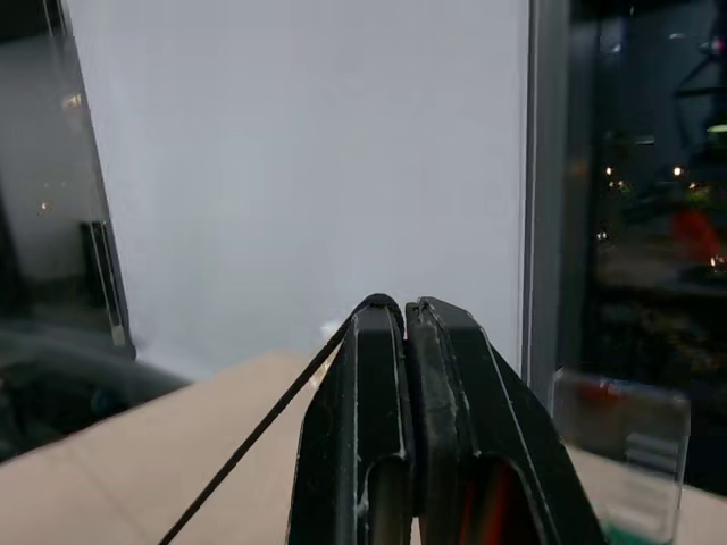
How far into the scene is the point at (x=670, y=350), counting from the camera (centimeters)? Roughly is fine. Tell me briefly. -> The point at (x=670, y=350) has a depth from the camera of 93 centimeters.
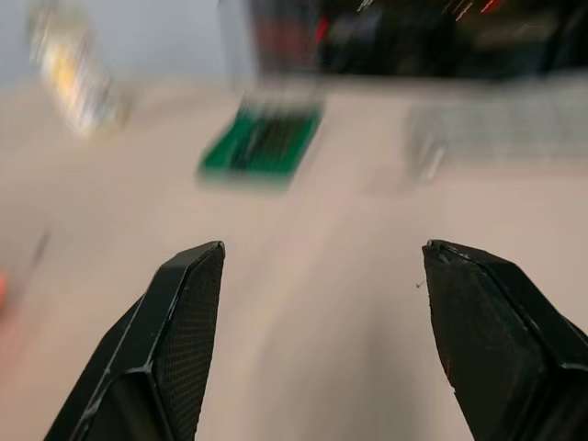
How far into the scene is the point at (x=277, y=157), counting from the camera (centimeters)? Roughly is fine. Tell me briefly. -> The point at (x=277, y=157) has a depth from the camera of 38 centimeters.
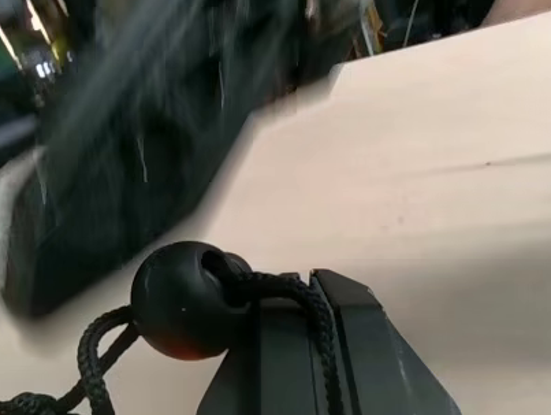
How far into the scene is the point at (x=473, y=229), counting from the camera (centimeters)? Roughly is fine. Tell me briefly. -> The point at (x=473, y=229) has a depth from the camera of 30 centimeters.
